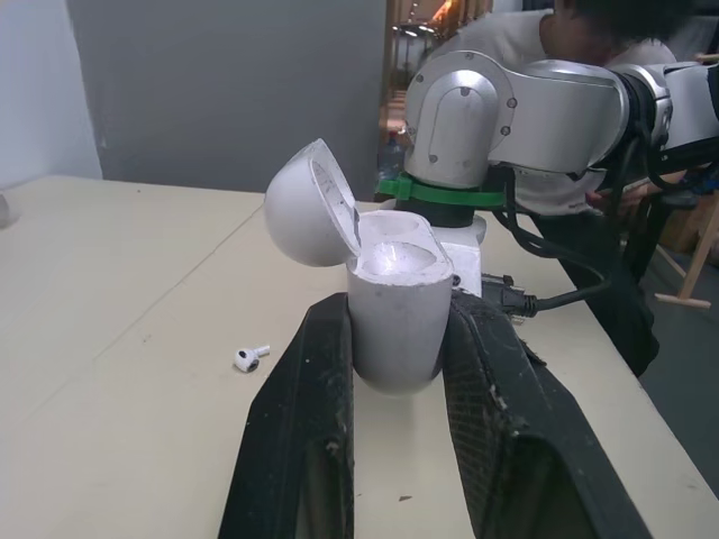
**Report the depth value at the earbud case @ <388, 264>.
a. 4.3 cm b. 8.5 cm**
b. 8.5 cm

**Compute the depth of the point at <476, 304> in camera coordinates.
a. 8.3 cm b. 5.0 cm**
a. 8.3 cm

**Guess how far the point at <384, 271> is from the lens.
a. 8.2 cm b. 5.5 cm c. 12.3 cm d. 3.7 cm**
a. 8.2 cm

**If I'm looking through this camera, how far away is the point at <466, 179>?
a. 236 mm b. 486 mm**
a. 236 mm

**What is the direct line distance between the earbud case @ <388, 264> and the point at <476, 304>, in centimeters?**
1.8 cm

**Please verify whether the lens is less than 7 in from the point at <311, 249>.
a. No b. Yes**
b. Yes

